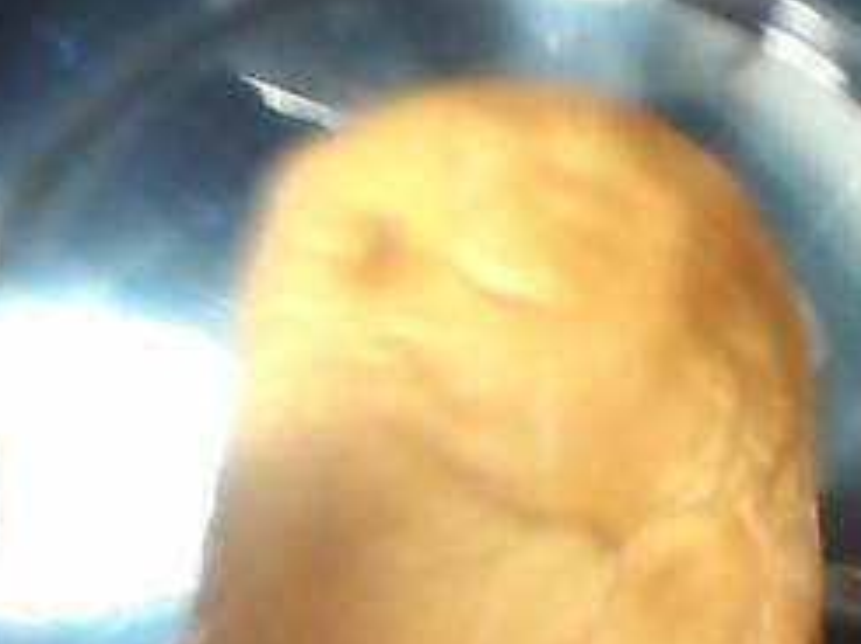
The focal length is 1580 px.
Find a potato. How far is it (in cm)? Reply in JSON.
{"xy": [505, 537], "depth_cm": 10.6}
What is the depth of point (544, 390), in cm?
11.0
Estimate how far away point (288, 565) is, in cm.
10.8
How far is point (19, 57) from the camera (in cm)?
16.6
